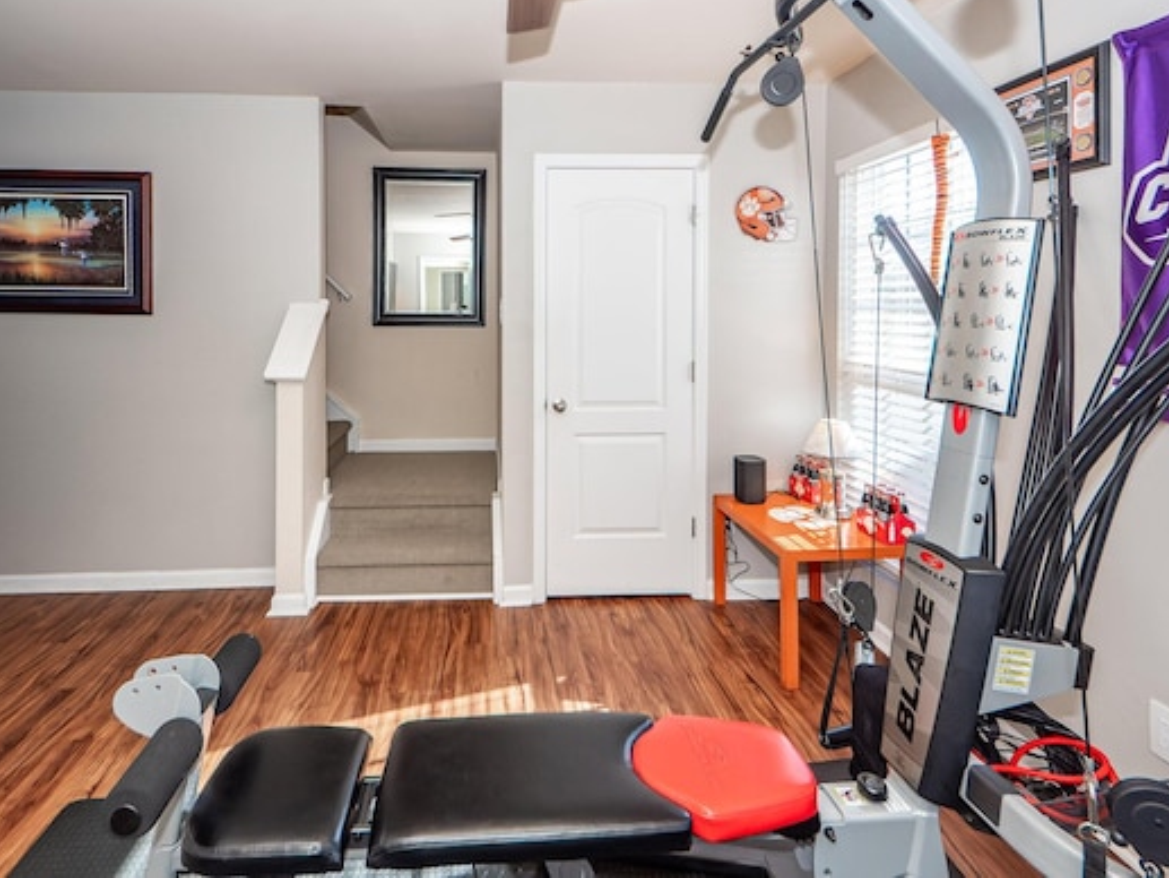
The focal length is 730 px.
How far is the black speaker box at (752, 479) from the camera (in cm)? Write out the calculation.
Edges: (749, 454), (749, 504)
Physical size ≈ 22.8 cm
Size in the image = 504 − 454 = 50 px
Distance = focal length × physical size / size in the image = 730 × 22.8 / 50 = 332.9 cm
